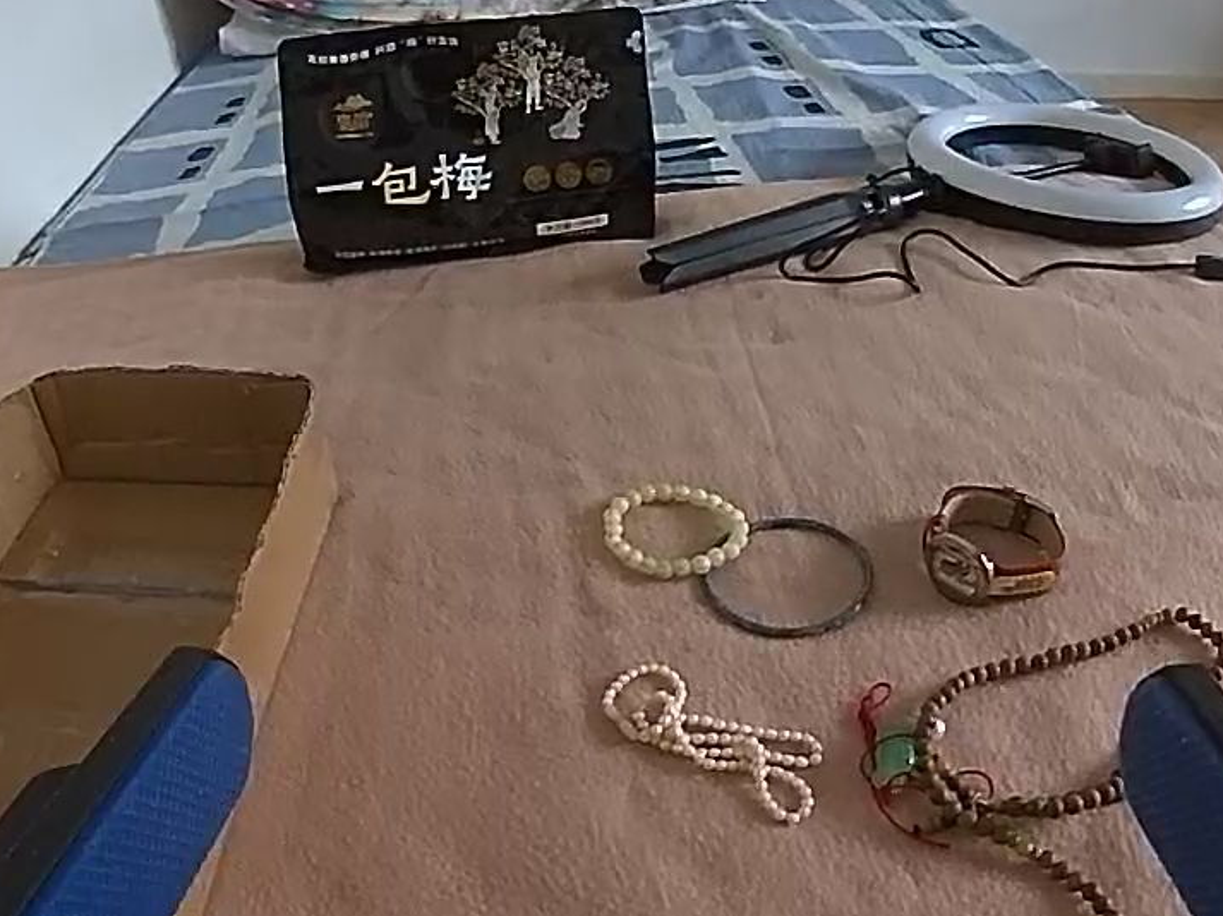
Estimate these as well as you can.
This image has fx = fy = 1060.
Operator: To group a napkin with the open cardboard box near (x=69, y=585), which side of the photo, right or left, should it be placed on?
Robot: left
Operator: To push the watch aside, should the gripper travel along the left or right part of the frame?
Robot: right
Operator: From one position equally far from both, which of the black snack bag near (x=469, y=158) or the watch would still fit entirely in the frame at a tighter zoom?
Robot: the watch
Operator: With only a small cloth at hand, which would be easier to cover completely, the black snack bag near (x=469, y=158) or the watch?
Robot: the watch
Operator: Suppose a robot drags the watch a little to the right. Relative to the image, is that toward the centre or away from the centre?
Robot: away from the centre
